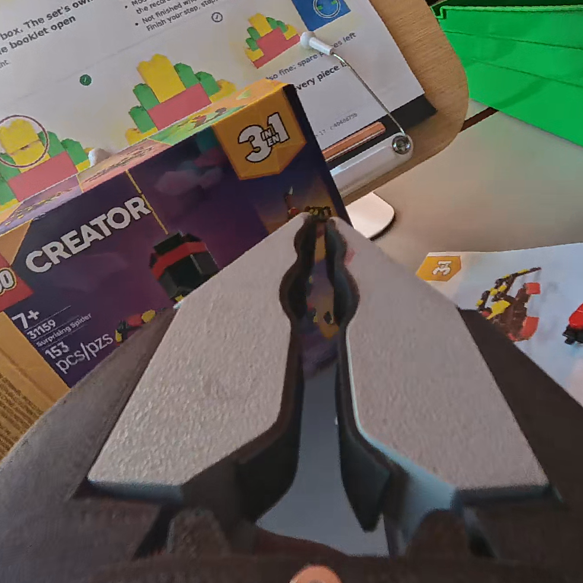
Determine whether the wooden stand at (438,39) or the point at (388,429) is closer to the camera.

the point at (388,429)

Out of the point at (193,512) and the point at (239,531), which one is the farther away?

the point at (239,531)

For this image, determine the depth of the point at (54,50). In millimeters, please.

278 millimetres

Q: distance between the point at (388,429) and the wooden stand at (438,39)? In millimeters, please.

309 millimetres

